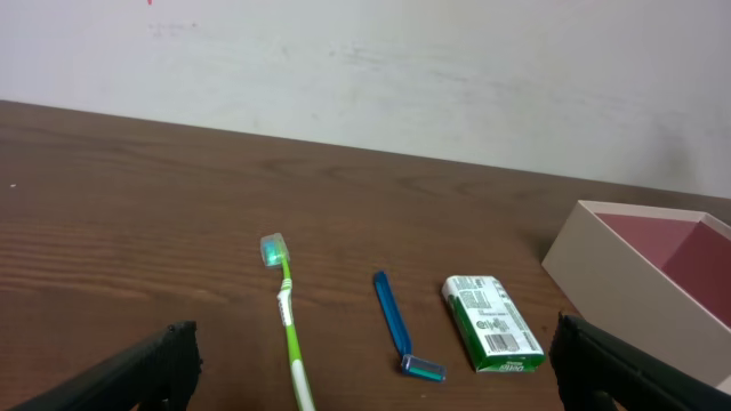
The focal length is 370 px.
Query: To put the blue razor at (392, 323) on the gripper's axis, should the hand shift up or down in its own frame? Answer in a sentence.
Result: It's down in the gripper's frame.
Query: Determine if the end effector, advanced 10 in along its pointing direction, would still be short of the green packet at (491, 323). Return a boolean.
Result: False
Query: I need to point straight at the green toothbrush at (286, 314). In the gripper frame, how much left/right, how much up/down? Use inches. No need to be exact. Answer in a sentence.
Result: Move 3 in left and 5 in down.
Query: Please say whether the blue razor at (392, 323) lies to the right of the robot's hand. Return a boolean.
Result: True
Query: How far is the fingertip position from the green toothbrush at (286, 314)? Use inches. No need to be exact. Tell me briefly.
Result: approx 8 in
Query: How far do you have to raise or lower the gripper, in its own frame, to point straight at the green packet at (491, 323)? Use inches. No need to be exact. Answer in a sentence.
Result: Go 6 in down.
